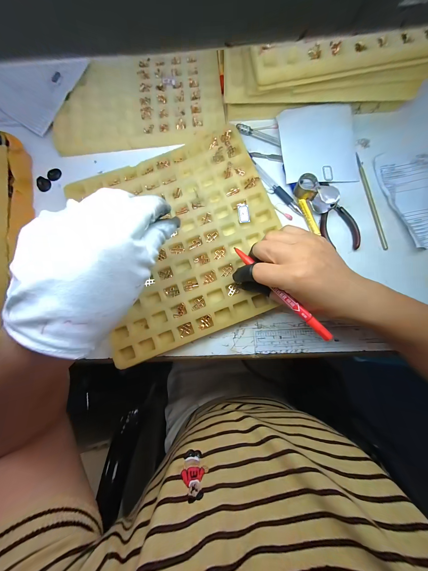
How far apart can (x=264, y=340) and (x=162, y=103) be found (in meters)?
0.38

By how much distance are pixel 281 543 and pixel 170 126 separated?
1.527ft

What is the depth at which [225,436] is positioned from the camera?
21.0 centimetres

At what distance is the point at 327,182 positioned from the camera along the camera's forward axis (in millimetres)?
273

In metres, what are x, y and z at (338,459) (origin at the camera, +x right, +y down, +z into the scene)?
(0.119, 0.166, 0.183)

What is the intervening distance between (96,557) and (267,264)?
25.8cm

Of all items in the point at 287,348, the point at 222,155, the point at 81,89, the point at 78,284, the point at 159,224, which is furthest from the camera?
the point at 81,89

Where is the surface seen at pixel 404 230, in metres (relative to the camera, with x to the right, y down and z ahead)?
(0.257, -0.073, 0.258)

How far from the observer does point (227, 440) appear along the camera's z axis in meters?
0.21

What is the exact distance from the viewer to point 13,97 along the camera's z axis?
30.8 centimetres

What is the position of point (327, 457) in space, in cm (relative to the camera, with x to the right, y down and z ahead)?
(11.0, 16.6, 18.5)

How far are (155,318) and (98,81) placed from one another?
14.85 inches

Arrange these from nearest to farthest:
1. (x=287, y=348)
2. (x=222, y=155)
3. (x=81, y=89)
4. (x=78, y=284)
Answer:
(x=78, y=284) → (x=287, y=348) → (x=222, y=155) → (x=81, y=89)

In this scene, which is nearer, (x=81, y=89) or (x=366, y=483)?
(x=366, y=483)

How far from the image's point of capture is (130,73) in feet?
0.97

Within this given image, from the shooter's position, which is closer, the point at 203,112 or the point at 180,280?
the point at 180,280

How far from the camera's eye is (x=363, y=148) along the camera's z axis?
287 mm

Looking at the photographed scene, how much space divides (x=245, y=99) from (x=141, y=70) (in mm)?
179

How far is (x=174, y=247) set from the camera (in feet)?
0.85

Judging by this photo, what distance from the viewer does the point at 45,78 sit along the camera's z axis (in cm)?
30.0

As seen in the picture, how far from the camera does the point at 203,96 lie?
0.976ft

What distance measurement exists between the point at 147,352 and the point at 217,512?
0.509 ft
